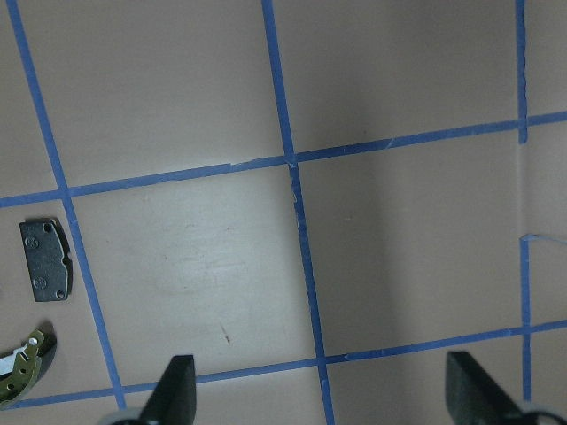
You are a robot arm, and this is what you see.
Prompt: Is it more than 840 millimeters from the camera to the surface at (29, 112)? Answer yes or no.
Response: No.

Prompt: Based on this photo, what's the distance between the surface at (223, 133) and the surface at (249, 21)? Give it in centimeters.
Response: Looks like 11.0 centimeters.

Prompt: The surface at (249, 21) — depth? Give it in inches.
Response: Around 15.6 inches.

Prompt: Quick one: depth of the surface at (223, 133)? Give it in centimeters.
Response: 41.9 centimeters or so.

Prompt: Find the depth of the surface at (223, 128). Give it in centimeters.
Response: 41.8 centimeters, roughly.

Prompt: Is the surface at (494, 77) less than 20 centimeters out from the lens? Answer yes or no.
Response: No.

